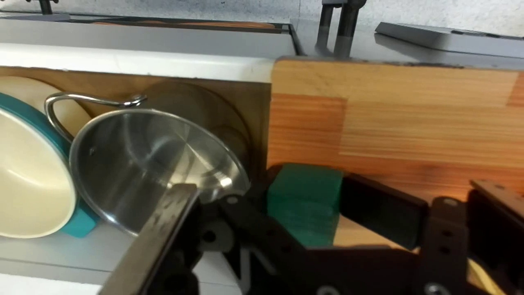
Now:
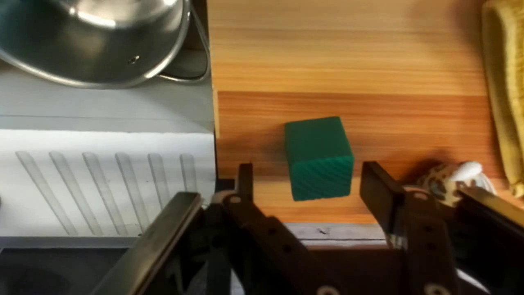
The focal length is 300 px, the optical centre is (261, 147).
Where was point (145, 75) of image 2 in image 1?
hidden
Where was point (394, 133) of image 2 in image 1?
out of view
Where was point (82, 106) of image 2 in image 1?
hidden
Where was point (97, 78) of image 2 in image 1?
hidden
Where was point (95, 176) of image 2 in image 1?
out of view
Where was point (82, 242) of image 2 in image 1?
out of view
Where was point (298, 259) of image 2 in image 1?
on the gripper
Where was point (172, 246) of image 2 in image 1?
on the gripper
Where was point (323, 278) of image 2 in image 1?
on the gripper
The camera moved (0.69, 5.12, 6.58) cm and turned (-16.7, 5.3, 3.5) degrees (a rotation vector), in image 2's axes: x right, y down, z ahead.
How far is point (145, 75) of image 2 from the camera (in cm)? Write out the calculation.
Match in image 1: hidden, so can't triangulate
Depth by eye ≈ 17.7 cm
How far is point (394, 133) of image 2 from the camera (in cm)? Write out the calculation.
Match in image 1: out of view, so can't triangulate
Depth by eye ≈ 16.0 cm
